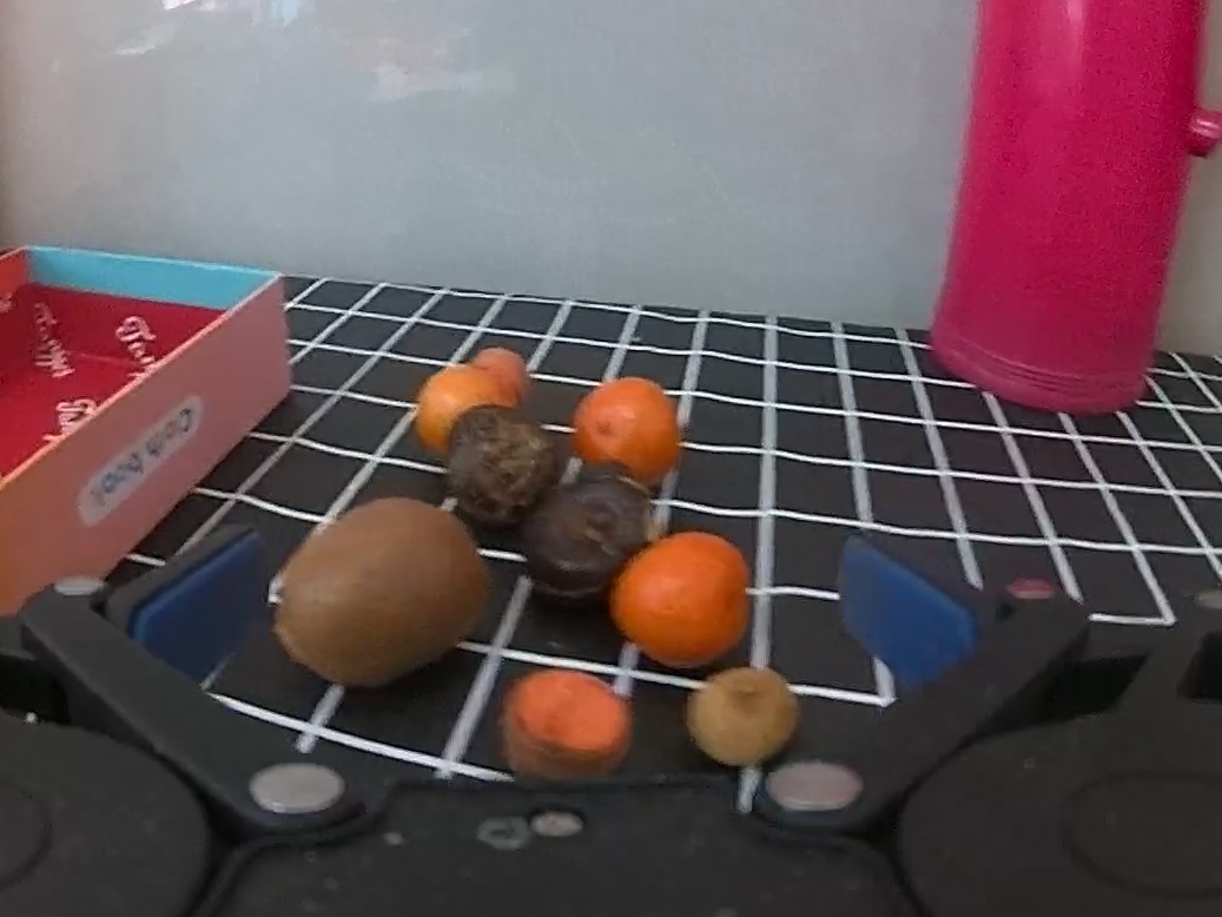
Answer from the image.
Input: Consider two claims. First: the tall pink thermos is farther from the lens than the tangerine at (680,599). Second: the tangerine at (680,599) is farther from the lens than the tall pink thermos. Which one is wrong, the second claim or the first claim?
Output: The second claim.
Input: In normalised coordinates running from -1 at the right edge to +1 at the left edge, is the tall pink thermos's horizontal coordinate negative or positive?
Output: Negative.
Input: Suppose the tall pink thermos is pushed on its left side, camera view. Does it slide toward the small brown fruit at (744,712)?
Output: No.
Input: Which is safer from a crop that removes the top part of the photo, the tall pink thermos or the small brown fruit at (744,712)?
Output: The small brown fruit.
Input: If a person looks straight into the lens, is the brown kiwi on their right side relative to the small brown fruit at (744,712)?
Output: Yes.
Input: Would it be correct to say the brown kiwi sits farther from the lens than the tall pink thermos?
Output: No.
